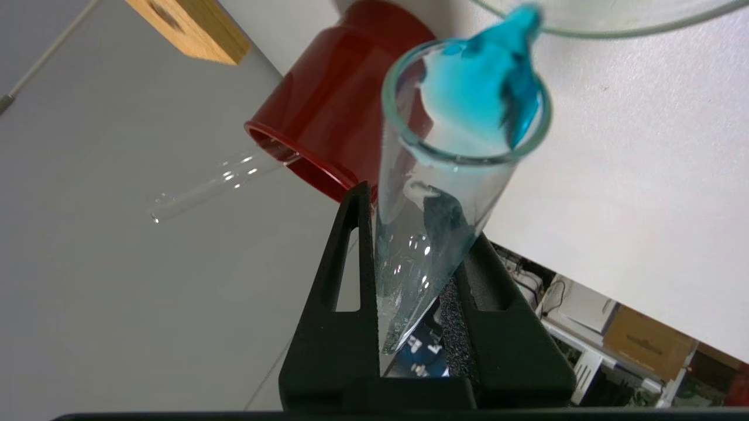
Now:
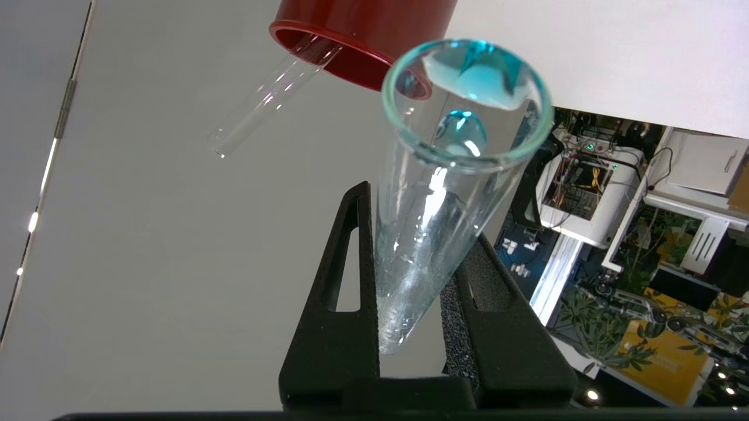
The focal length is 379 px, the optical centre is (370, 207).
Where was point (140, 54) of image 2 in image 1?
[98, 91]
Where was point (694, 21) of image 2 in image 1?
[587, 208]
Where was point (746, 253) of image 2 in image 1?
[614, 388]
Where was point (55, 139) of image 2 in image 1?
out of view
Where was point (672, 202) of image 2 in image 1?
[560, 330]
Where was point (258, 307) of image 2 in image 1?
[135, 377]
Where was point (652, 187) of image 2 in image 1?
[546, 313]
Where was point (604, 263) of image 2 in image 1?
hidden
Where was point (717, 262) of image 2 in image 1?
[590, 394]
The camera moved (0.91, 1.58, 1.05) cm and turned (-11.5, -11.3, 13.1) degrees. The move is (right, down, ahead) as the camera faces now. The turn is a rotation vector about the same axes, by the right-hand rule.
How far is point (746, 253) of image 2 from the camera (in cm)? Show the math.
Match in image 1: (614, 388)
Lens distortion: small
With the camera's turn undone = (614, 388) rotated by (11.5, 11.3, -13.1) degrees = (747, 251)
Parallax in y = 251 - 253 = -2 px, too small to triangulate
Depth by eye ~ 230.3 cm
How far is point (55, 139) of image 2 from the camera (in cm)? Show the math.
Match in image 1: out of view, so can't triangulate
Depth by eye ~ 27.1 cm
